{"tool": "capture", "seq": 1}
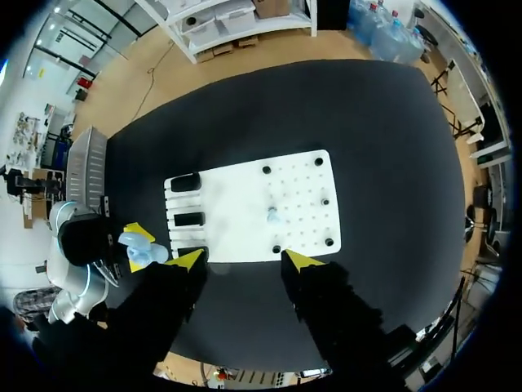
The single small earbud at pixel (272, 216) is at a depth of 22.7 centimeters.
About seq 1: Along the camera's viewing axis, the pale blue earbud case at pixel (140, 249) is 15.0 centimeters out.
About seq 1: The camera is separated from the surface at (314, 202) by 24.1 centimeters.
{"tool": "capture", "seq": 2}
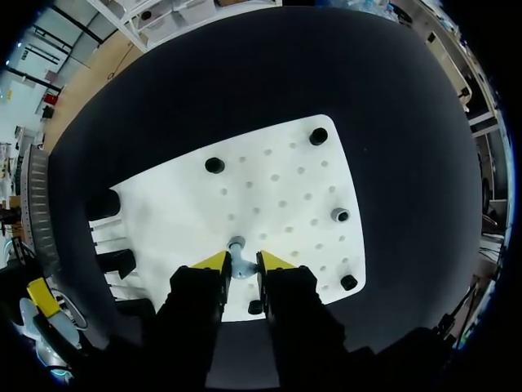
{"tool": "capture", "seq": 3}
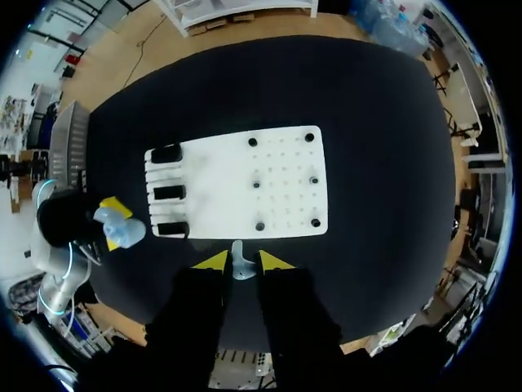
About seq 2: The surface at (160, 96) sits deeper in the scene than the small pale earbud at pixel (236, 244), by 3.1 centimeters.
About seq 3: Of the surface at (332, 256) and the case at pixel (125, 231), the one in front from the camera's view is the case at pixel (125, 231).
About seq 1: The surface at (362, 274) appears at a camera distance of 21.7 centimeters.
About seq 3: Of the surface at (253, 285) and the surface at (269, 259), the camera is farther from the surface at (253, 285).
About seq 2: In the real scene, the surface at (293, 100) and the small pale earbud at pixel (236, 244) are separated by 12.5 centimeters, point to point.
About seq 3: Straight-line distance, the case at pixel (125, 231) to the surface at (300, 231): 22.1 centimeters.
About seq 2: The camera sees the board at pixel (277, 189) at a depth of 12.5 centimeters.
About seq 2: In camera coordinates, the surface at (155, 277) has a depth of 13.7 centimeters.
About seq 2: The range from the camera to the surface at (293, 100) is 13.1 centimeters.
